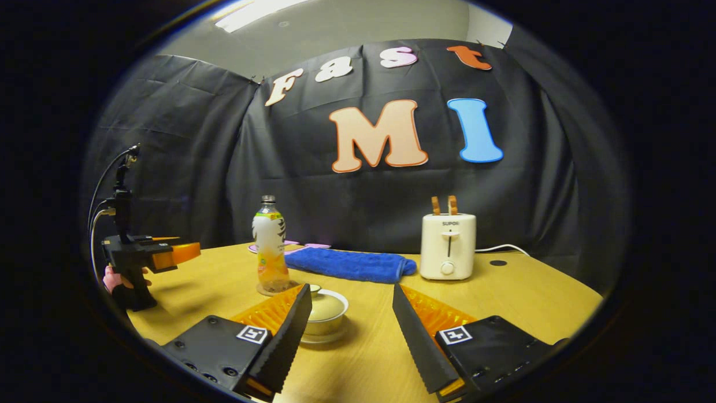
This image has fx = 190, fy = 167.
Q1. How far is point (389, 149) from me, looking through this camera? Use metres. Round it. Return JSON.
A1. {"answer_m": 0.72}

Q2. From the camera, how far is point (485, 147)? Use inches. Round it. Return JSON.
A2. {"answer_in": 22}

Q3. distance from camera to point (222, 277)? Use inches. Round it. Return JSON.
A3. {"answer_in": 14}

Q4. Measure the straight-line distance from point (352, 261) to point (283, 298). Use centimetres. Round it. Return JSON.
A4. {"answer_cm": 41}

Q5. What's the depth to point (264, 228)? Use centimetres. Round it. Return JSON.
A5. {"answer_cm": 30}

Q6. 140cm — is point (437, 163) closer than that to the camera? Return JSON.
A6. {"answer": true}

